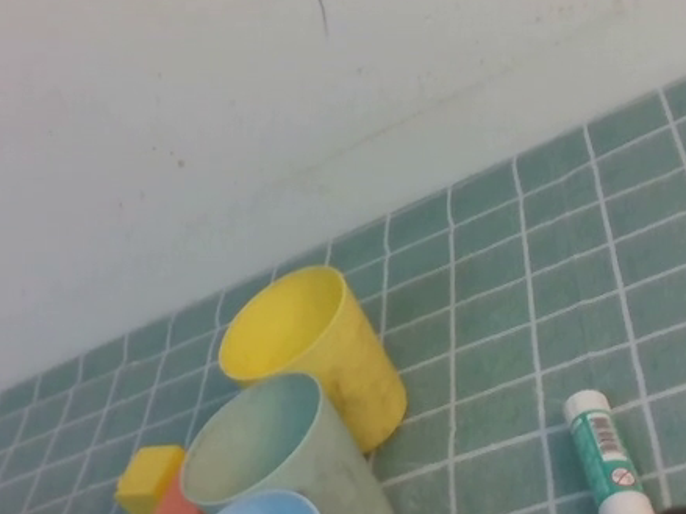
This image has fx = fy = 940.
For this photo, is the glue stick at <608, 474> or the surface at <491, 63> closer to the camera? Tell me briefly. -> The glue stick at <608, 474> is the nearer one.
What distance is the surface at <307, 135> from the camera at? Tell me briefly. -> Looks like 62.3 cm.
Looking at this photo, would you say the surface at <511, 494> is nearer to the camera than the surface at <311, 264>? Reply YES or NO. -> YES.
